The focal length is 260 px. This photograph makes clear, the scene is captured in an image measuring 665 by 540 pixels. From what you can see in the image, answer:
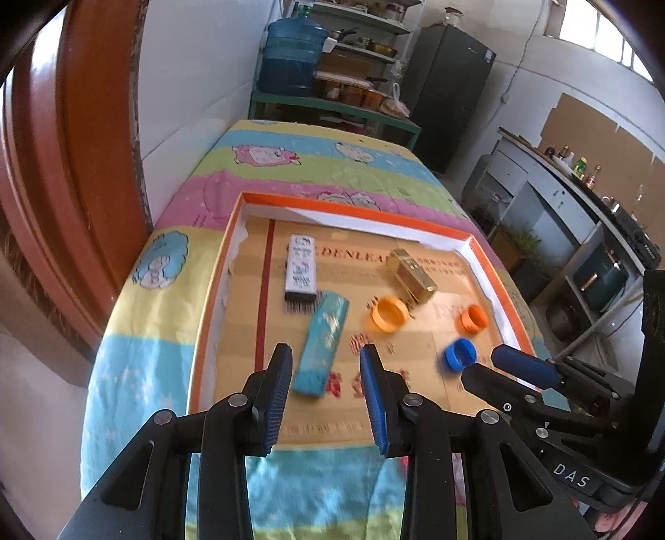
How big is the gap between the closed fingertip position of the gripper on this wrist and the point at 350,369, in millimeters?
61

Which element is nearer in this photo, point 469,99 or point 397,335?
point 397,335

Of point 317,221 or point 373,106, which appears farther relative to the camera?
point 373,106

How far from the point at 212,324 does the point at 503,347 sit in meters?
0.21

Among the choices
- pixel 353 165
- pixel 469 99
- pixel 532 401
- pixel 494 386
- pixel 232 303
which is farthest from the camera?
pixel 469 99

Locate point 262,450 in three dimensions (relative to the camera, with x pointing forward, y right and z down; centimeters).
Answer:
(6.4, -2.0, 5.0)

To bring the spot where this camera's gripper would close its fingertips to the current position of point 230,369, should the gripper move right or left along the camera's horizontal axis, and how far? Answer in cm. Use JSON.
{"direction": "left", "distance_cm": 6.6}

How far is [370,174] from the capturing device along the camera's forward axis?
43.5 cm

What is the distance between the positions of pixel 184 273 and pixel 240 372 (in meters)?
0.10

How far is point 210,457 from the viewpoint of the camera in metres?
0.05

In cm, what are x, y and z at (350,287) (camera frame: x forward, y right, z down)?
(23.2, 2.1, 0.3)

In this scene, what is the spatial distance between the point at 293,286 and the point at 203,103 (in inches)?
14.26

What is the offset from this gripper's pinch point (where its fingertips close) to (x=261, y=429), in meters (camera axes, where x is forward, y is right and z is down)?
(-0.062, -0.020, 0.010)

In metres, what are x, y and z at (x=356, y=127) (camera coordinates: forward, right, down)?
(1.621, 0.212, -1.155)

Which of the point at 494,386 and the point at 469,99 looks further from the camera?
the point at 469,99

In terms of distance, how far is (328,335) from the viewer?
0.18 m

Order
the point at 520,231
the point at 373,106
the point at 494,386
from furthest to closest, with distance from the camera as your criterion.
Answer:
the point at 520,231
the point at 373,106
the point at 494,386

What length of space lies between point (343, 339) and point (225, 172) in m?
0.29

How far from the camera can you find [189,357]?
15.6 cm

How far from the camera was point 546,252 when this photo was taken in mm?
1093

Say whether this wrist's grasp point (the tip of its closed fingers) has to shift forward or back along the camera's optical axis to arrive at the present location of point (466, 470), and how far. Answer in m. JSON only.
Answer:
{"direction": "back", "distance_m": 0.074}

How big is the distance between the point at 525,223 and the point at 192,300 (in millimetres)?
1746

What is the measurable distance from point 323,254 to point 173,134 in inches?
9.53

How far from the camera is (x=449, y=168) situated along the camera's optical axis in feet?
7.16

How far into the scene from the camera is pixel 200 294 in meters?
0.19

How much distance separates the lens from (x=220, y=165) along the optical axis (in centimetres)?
34.3

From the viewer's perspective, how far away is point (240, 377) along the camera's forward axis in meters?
0.16
